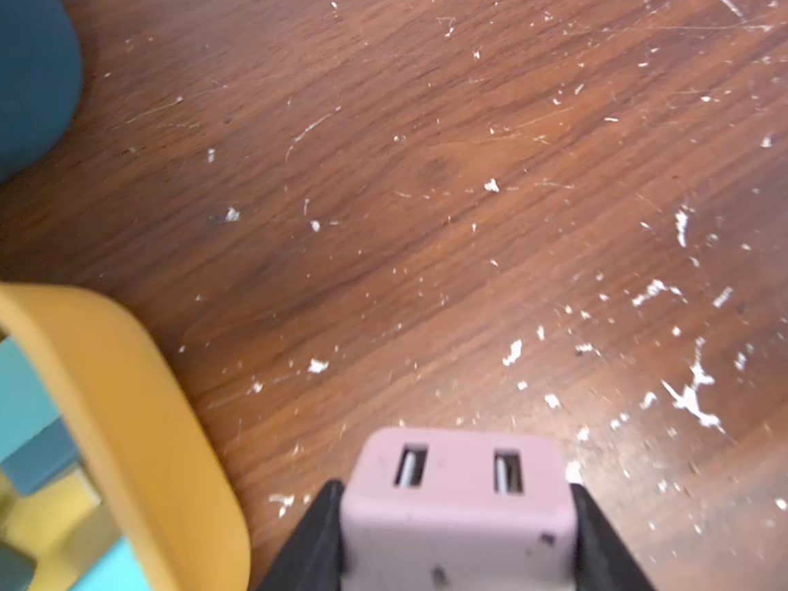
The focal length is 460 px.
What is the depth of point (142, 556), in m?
0.11
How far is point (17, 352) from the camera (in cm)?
15.0
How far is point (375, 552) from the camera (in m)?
0.07
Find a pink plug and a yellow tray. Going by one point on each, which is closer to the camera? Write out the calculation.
Pink plug: pixel (458, 506), depth ≈ 7.3 cm
Yellow tray: pixel (98, 386), depth ≈ 11.9 cm
Compare the depths: 7.3 < 11.9
Closer to the camera: pink plug
